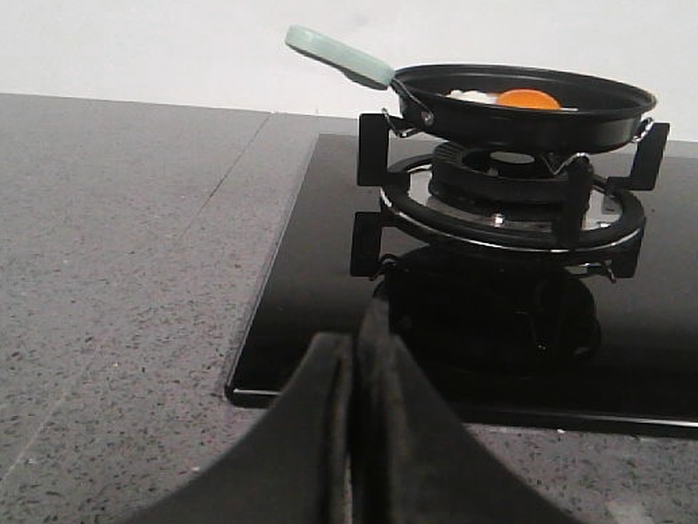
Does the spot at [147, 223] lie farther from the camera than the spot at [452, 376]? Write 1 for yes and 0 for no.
1
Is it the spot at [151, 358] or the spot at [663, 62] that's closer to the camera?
The spot at [151, 358]
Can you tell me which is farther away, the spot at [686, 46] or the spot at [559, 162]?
The spot at [686, 46]
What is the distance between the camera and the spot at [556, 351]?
~0.300m
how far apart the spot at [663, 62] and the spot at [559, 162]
~0.401m
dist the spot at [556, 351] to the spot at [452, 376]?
~0.055m
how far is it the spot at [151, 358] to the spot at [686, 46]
~0.640m
